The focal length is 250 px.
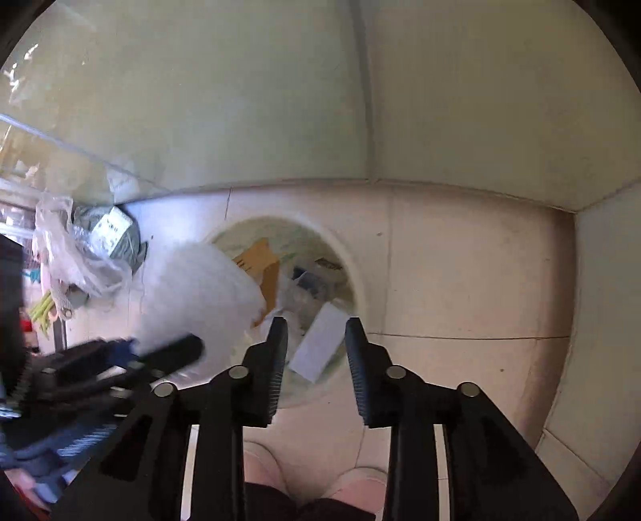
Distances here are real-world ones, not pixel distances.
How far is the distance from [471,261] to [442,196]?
93mm

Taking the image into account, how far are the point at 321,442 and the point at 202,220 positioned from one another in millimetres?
401

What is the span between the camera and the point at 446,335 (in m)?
0.279

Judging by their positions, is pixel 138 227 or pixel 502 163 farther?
pixel 138 227

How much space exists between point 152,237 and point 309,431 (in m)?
0.455

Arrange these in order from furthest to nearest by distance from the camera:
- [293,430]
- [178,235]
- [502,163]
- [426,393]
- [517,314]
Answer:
[178,235]
[293,430]
[517,314]
[502,163]
[426,393]

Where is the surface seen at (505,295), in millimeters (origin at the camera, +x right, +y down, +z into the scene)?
(260, 42, 260)

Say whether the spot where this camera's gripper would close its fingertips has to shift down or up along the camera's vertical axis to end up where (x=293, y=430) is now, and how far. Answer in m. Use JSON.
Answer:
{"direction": "down", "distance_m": 0.207}

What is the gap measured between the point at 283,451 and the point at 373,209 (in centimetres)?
38.4

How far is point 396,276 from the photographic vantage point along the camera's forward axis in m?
0.302

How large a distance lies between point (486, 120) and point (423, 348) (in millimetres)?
270

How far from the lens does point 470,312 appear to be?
27.3 centimetres

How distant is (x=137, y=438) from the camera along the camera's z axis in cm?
4.4

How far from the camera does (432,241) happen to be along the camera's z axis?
0.290 metres

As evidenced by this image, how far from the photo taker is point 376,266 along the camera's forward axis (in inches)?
12.20

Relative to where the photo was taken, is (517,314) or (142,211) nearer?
(517,314)

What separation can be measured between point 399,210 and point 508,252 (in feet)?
0.552

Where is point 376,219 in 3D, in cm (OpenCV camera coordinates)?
(8.0, -5.8, 30.5)

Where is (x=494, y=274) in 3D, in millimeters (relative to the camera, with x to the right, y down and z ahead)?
(241, 13, 265)

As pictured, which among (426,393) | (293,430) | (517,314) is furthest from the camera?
(293,430)

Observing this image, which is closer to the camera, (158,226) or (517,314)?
(517,314)

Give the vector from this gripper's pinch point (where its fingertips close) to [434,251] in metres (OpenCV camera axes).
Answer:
(0.154, -0.054, 0.162)

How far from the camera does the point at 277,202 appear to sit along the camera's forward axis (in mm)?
339

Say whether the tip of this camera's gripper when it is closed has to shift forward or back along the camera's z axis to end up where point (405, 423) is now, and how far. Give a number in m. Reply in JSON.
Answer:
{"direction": "back", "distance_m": 0.078}

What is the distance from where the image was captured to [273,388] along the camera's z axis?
79mm

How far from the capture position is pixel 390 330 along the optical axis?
299 mm

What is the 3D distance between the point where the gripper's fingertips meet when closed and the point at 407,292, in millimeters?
206
